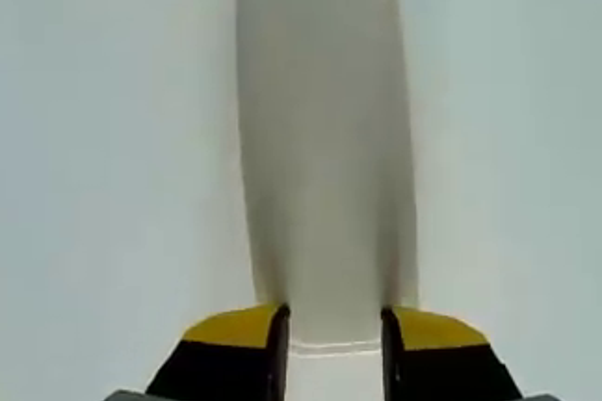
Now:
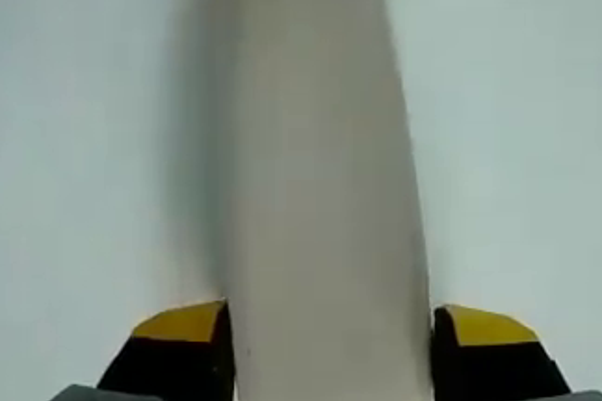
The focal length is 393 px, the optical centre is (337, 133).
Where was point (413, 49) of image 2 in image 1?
[330, 77]
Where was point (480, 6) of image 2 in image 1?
[418, 25]
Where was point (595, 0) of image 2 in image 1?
[571, 18]
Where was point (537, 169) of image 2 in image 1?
[441, 214]
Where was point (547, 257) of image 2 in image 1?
[433, 294]
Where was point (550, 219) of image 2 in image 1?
[444, 262]
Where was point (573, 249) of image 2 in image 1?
[463, 291]
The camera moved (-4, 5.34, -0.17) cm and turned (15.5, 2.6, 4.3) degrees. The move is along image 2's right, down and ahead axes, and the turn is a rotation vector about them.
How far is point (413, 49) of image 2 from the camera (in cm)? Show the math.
In image 1: (330, 77)
Lens distortion: small
With the camera's turn undone = (330, 77) rotated by (-15.5, -2.6, -4.3) degrees = (312, 185)
Disparity in y = 185 − 49 = 136 px
Pixels from centre = 185 − 133 = 52 px
Depth = (focal length × move down − pixels from centre × move ahead) / disparity = (393 × 5.34 − 52 × (-0.17)) / 136 = (2098.62 − (-8.84)) / 136 = 2107.46 / 136 = 15.5 cm
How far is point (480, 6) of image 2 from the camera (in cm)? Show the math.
In image 1: (418, 25)
Lens distortion: too large to triangulate
Depth by eye ≈ 16.0 cm
